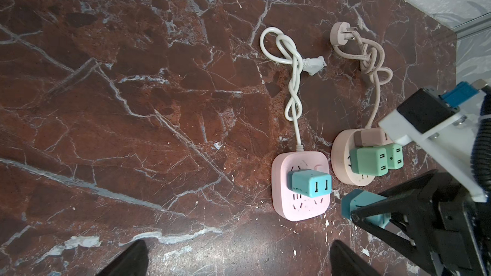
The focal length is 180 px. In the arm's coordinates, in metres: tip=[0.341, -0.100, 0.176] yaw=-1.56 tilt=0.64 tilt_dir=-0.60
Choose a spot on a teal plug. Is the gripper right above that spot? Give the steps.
Teal plug: at (310, 182)
Where the gripper would land: (189, 194)
Error right in the image ≈ 0.138 m
Error up in the image ≈ 0.016 m
Image right, in the arm's axes = (cos(yaw), sin(yaw)) = (cos(-1.56), sin(-1.56)) = (0.011, -1.000)
Image up, in the arm's axes = (-sin(yaw), cos(yaw)) = (1.000, 0.011)
Move = error right × image right + error up × image up = 0.138 × (0.011, -1.000) + 0.016 × (1.000, 0.011) = (0.018, -0.138) m
Target = tip + move = (0.341, -0.100) + (0.018, -0.138) = (0.359, -0.238) m
Length of the move = √(0.018² + (-0.138)²) = 0.139 m
Lined up (within 0.02 m)? 0.139 ≥ 0.02, so no
